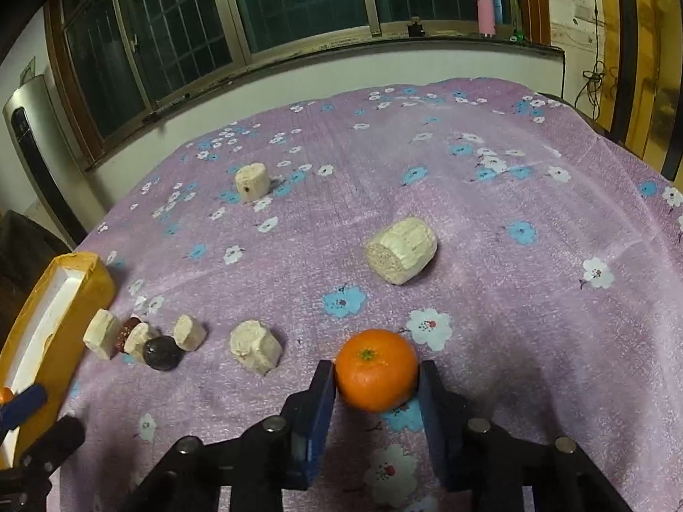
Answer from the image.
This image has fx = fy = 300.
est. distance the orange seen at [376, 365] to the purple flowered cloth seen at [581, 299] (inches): 4
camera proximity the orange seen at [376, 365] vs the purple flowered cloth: orange
